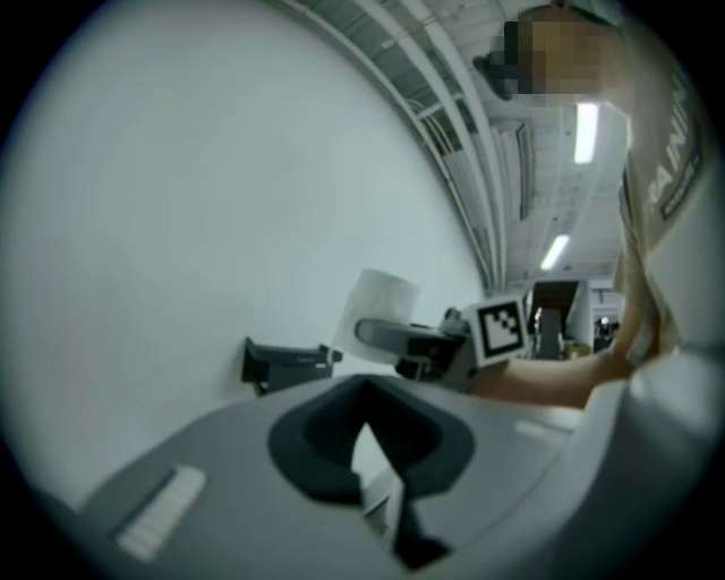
> What depth does the camera see the roll @ (380,305) at? (in cm)
The roll @ (380,305) sits about 18.9 centimeters away.
> I want the depth gap: how far behind the point at (258,252) is the point at (292,296)? (in cm)
About 5.4 centimeters further away.
> I want to know how far the point at (503,206) is from the camera. (in cm)
That's 139.2 centimeters.
> At what distance from the camera does the holder @ (283,360) appear? (in cm)
Estimated at 25.3 centimeters.
> distance from camera to the point at (415,340)? (in cm)
16.2 centimeters, roughly.
